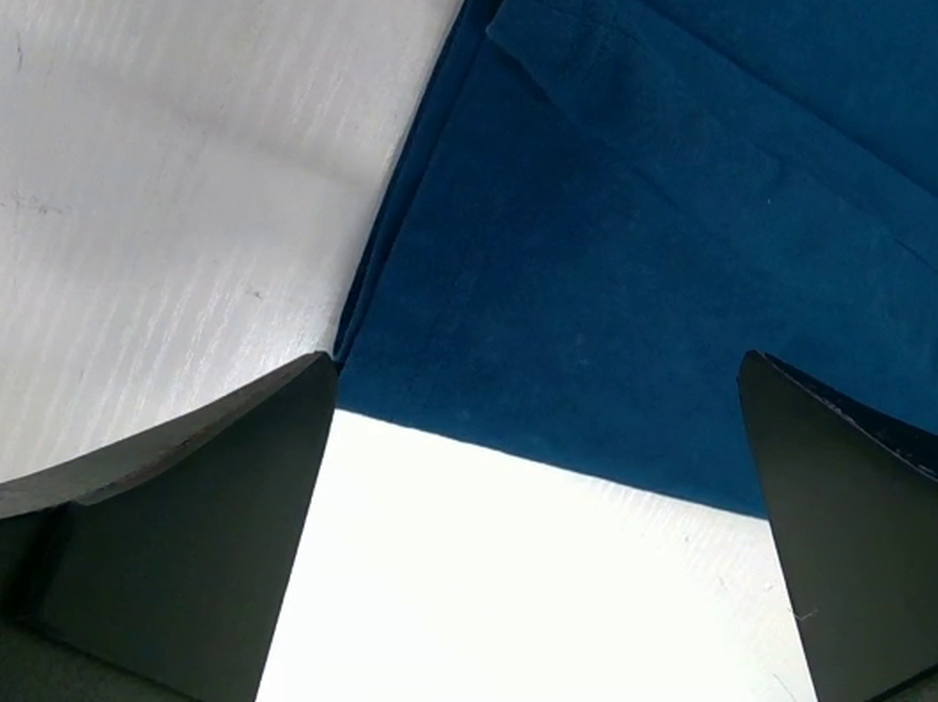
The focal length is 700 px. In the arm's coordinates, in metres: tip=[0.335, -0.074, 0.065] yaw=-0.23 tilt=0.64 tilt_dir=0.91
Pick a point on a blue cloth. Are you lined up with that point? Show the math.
Blue cloth: pixel (779, 110)
Going straight down, the gripper lands at: (484, 299)
Error right in the picture ≈ 0.088 m
Error up in the picture ≈ 0.049 m
Picture right, in the arm's axes = (cos(yaw), sin(yaw)) = (cos(-0.23), sin(-0.23)) = (0.974, -0.228)
Picture up, in the arm's axes = (-sin(yaw), cos(yaw)) = (0.228, 0.974)
Move = error right * picture right + error up * picture up = 0.088 * (0.974, -0.228) + 0.049 * (0.228, 0.974) = (0.097, 0.028) m
Target = tip + move = (0.335, -0.074) + (0.097, 0.028) = (0.432, -0.046) m
Length of the move = sqrt(0.097^2 + 0.028^2) = 0.101 m
Lined up (within 0.02 m)? 0.101 >= 0.02, so no
